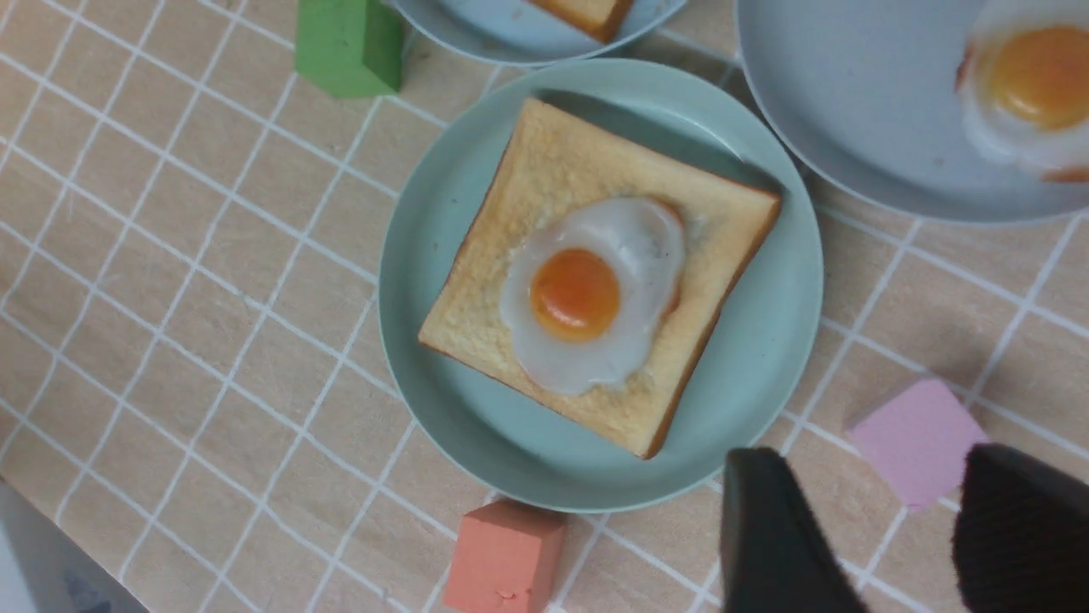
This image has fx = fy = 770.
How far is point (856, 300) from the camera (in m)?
0.307
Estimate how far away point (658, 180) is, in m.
0.311
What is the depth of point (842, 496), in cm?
30.2
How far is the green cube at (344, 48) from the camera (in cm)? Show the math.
Physical size ~ 4.7 cm
Endpoints: (295, 48), (401, 48)
Size in pixels = 401 - 295 = 106 px
Depth = focal length * physical size / size in pixels = 770 * 4.7 / 106 = 34.1 cm
